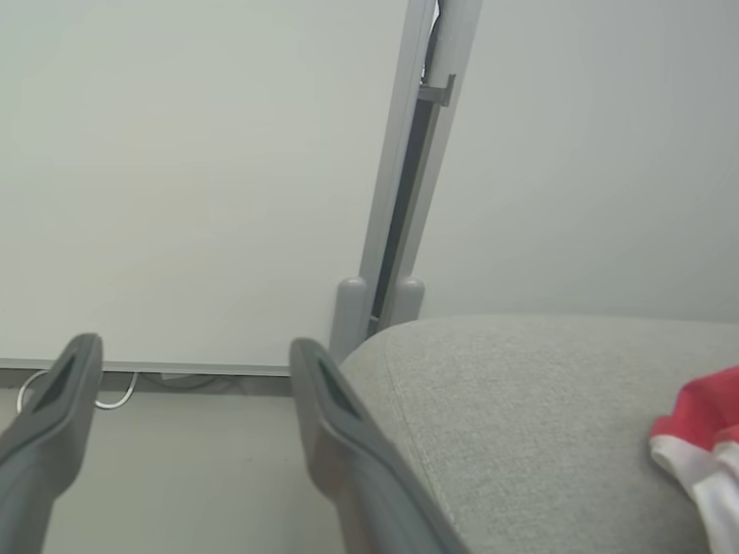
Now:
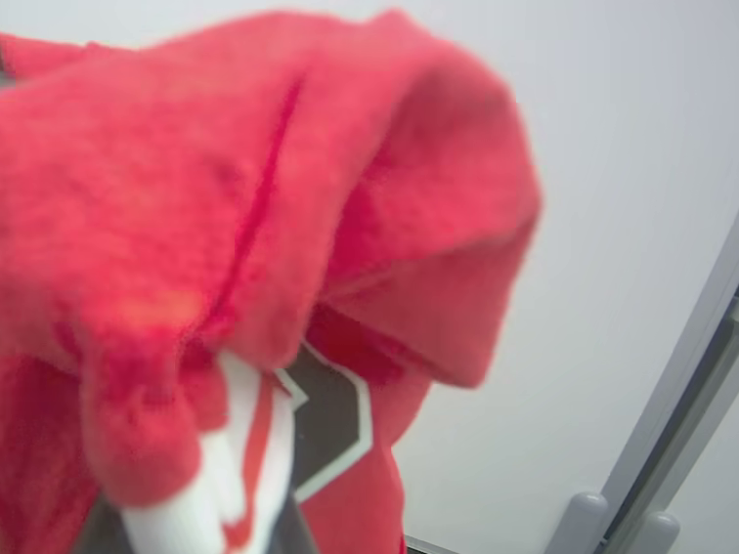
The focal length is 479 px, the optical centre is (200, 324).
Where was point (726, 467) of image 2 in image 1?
[449, 223]
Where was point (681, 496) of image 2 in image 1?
[421, 258]
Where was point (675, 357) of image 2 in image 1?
[389, 132]
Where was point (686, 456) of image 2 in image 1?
[417, 222]
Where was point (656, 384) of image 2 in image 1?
[379, 162]
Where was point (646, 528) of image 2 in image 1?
[399, 295]
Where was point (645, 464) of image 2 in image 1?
[388, 239]
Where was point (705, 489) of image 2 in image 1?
[437, 247]
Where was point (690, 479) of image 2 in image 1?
[424, 242]
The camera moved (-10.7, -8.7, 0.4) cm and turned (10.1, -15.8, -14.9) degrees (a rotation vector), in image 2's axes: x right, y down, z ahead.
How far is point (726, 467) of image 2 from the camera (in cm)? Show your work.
Match in image 1: (449, 223)
Lens distortion: too large to triangulate
Estimated depth ≈ 51.2 cm
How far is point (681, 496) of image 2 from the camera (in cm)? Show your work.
Match in image 1: (421, 258)
Lens distortion: too large to triangulate
Estimated depth ≈ 54.2 cm
